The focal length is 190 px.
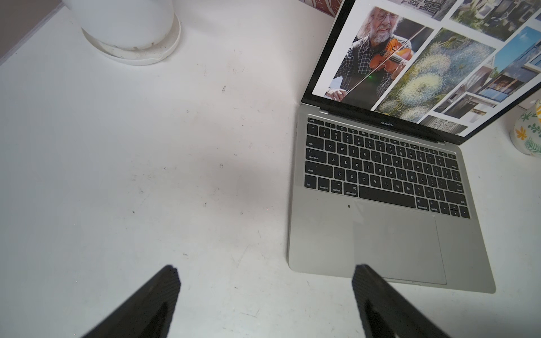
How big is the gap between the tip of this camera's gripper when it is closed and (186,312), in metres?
0.151

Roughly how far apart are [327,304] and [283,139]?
198 mm

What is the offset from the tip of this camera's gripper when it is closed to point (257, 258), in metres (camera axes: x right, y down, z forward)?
(-0.012, 0.050, 0.123)

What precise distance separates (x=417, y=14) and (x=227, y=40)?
25.0 cm

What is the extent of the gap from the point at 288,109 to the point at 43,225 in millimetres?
304

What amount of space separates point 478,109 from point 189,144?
0.417m

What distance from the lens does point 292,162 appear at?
26.5 centimetres

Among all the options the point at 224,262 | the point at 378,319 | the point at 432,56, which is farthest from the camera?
the point at 432,56

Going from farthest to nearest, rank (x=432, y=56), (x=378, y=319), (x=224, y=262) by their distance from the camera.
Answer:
(x=432, y=56) → (x=224, y=262) → (x=378, y=319)

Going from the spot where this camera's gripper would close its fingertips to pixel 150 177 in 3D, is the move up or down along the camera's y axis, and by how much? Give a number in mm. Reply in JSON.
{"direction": "up", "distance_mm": 37}

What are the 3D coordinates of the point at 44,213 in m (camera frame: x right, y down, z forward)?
(-0.222, 0.045, 0.189)

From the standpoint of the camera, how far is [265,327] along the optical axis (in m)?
0.200

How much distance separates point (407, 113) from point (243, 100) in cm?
25.2

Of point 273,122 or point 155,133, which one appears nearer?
point 155,133

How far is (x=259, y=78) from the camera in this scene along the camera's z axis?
0.972 ft

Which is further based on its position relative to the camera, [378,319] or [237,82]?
[237,82]

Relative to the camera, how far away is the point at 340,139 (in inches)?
11.31

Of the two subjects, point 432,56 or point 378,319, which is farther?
point 432,56

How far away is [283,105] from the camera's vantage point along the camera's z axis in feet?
0.952

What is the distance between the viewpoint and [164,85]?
259mm

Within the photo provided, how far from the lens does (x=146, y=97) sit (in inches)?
9.76

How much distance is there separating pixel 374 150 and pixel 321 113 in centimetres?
9.7

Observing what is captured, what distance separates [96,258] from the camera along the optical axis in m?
0.187

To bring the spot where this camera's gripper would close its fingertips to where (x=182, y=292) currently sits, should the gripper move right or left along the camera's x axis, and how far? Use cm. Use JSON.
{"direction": "left", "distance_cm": 8.6}

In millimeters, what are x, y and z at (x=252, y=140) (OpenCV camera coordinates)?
(-20, -32, 262)

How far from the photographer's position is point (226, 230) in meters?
0.220

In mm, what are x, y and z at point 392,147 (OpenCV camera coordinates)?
(203, -26, 306)
